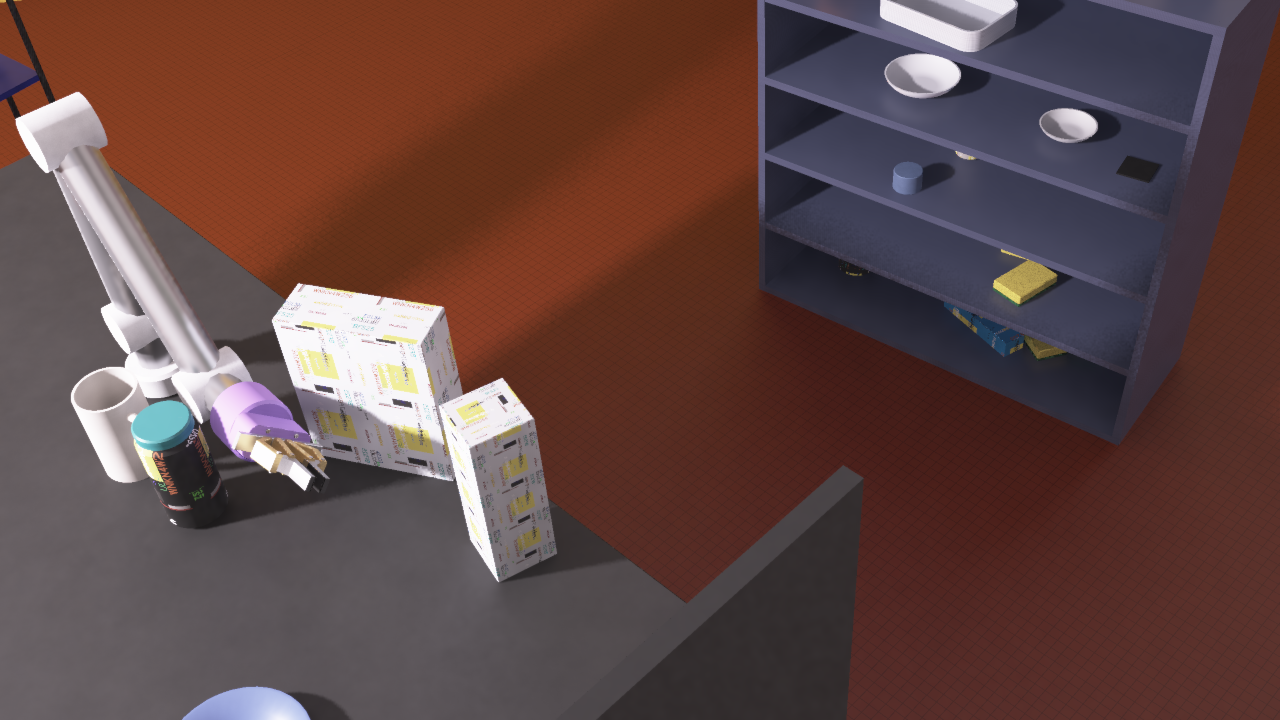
Prompt: Which one is less deep in the scene, point x=112, y=378 or the box near x=500, y=478?
Response: The box near x=500, y=478.

Prompt: What's the range from the camera to the mug near x=113, y=420?
Response: About 1.47 metres.

Prompt: what's the gap in depth from the jar near x=179, y=464 to point x=557, y=109
Response: About 2.18 metres.

Prompt: Tell me the distance from the viewpoint to point x=398, y=391.
Response: About 1.43 metres.

Prompt: What's the camera depth reading for point x=523, y=501?
Response: About 1.35 metres.

Prompt: How far away does point x=297, y=361 sit from the point where this was shot?
Response: About 1.44 metres.

Prompt: Distance, the box near x=500, y=478 to the mug near x=113, y=420?
Response: About 0.47 metres.

Prompt: How far does the camera sit from point x=1254, y=665?
Response: About 2.26 metres.

